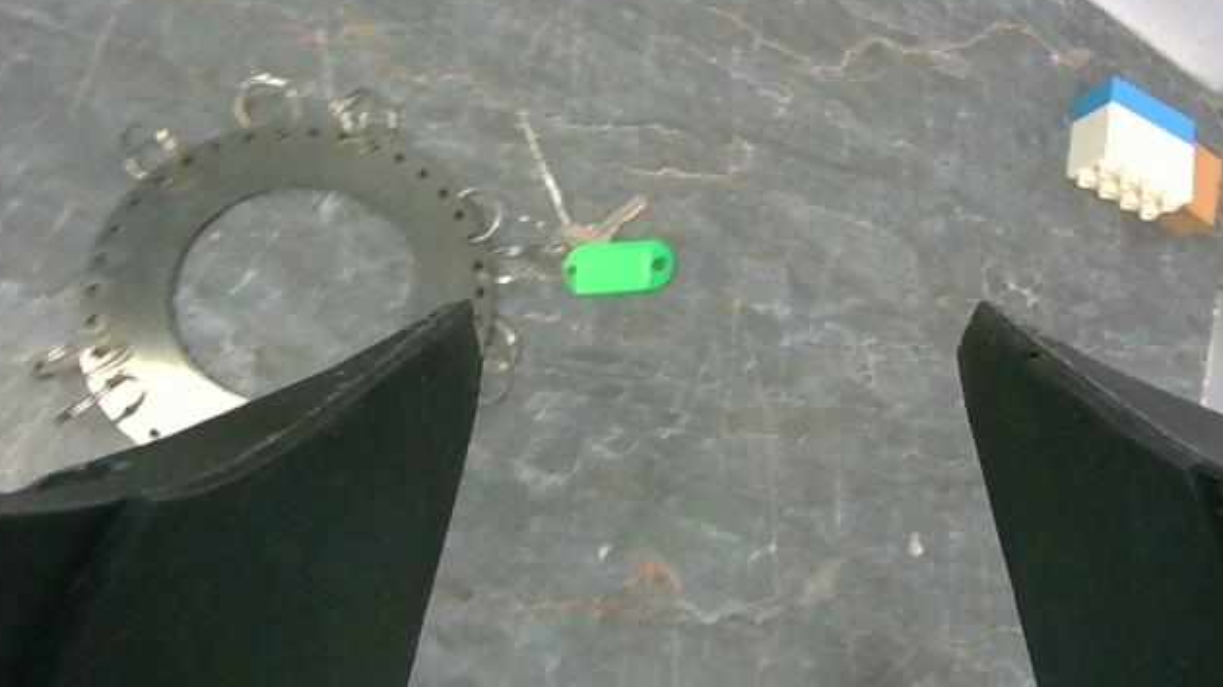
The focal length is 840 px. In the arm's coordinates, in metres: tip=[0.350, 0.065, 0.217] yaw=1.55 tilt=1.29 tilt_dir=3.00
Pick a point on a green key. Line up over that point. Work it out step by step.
Green key: pixel (614, 268)
Going straight down, the gripper lands at: (523, 446)
Gap right in the image ≈ 0.030 m
Gap up in the image ≈ 0.075 m
Image right, in the arm's axes = (cos(yaw), sin(yaw)) = (cos(1.55), sin(1.55)) = (0.021, 1.000)
Image up, in the arm's axes = (-sin(yaw), cos(yaw)) = (-1.000, 0.021)
Move = gap right · image right + gap up · image up = 0.030 · (0.021, 1.000) + 0.075 · (-1.000, 0.021) = (-0.074, 0.032) m
Goal = tip + move = (0.350, 0.065) + (-0.074, 0.032) = (0.276, 0.097) m
Distance to move = √((-0.074)² + 0.032²) = 0.081 m
Lined up already (within 0.02 m)? 0.081 ≥ 0.02, so no
